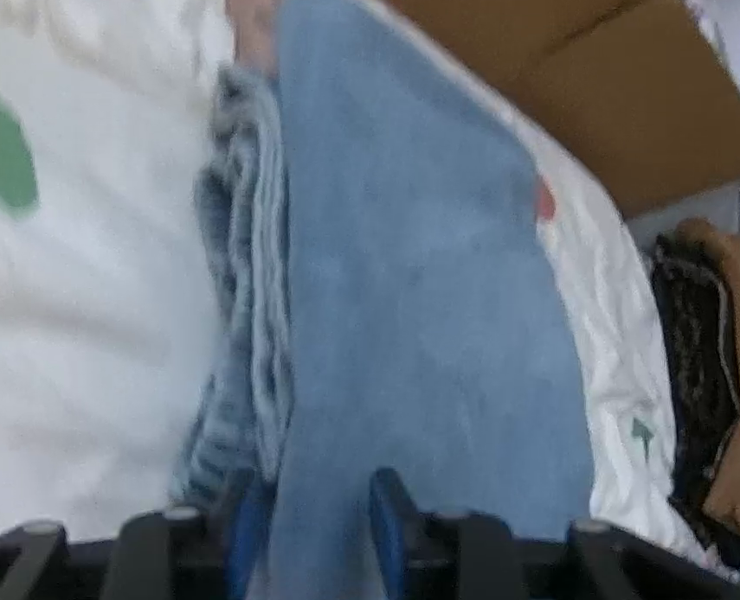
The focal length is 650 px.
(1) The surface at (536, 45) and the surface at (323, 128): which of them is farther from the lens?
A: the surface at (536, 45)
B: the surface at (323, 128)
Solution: A
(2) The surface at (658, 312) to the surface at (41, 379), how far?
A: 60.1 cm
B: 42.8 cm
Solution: A
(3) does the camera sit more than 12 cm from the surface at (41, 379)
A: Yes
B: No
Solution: A
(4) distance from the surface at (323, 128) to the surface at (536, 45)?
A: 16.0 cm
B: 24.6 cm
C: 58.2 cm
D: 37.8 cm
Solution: D
